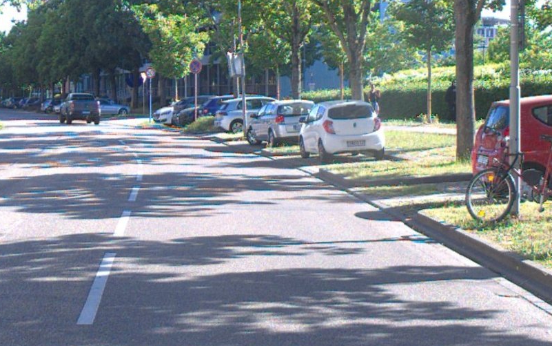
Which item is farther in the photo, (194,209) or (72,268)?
(194,209)

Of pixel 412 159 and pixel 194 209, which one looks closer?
pixel 194 209

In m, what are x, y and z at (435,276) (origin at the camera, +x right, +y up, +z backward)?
(1.45, -0.89, -10.27)

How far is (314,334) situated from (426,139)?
2620cm

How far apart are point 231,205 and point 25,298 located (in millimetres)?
7971

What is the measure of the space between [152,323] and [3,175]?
1720 cm

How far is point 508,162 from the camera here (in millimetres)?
13616

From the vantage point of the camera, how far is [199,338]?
7.46m

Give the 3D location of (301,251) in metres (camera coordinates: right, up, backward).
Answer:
(0.26, -0.78, -11.77)

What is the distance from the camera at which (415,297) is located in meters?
9.07

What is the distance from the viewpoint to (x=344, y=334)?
756 cm

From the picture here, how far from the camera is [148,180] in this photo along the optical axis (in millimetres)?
21478

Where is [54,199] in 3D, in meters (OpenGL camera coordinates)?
(-3.53, -0.41, -17.66)

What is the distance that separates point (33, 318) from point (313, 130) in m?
21.4

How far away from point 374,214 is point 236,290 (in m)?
6.89

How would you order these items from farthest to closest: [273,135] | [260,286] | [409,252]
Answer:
[273,135], [409,252], [260,286]

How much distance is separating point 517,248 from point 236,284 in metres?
3.22

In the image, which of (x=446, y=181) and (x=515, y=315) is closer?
(x=515, y=315)

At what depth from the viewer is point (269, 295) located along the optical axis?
9.06m

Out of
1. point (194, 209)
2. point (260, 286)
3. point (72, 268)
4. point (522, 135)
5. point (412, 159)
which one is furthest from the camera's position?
point (412, 159)

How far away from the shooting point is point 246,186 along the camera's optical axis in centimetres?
2044

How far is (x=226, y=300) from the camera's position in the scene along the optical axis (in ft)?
28.6

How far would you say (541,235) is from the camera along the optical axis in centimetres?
1214
